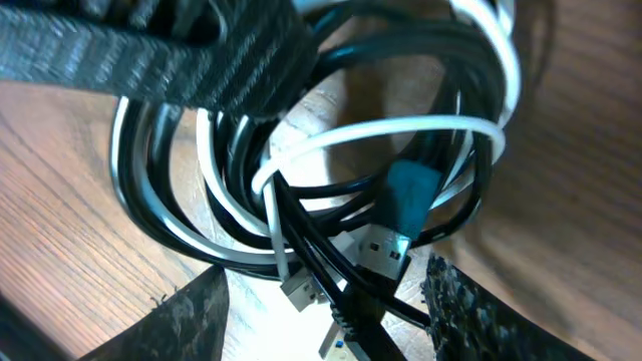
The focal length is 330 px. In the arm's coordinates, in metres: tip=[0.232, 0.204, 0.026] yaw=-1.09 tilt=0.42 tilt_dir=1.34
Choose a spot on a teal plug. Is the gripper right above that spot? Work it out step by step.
Teal plug: at (410, 191)
Spot straight below the gripper: (318, 296)
Error right in the image ≈ 0.024 m
Error up in the image ≈ 0.031 m
Image right, in the arm's axes = (cos(yaw), sin(yaw)) = (cos(-1.09), sin(-1.09)) = (0.462, -0.887)
Image up, in the arm's axes = (-sin(yaw), cos(yaw)) = (0.887, 0.462)
Move = error right · image right + error up · image up = 0.024 · (0.462, -0.887) + 0.031 · (0.887, 0.462) = (0.039, -0.007) m
Goal = tip + move = (0.232, 0.204) + (0.039, -0.007) = (0.271, 0.197) m
Distance to move = √(0.039² + (-0.007)²) = 0.040 m
Lined up (within 0.02 m)? 0.040 ≥ 0.02, so no
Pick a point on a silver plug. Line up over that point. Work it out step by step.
Silver plug: at (376, 250)
Spot straight below the gripper: (318, 296)
Error right in the image ≈ 0.015 m
Error up in the image ≈ 0.014 m
Image right, in the arm's axes = (cos(yaw), sin(yaw)) = (cos(-1.09), sin(-1.09)) = (0.462, -0.887)
Image up, in the arm's axes = (-sin(yaw), cos(yaw)) = (0.887, 0.462)
Move = error right · image right + error up · image up = 0.015 · (0.462, -0.887) + 0.014 · (0.887, 0.462) = (0.019, -0.007) m
Goal = tip + move = (0.232, 0.204) + (0.019, -0.007) = (0.251, 0.197) m
Distance to move = √(0.019² + (-0.007)²) = 0.02025 m
Already lined up (within 0.02 m)? 0.02025 ≥ 0.02, so no
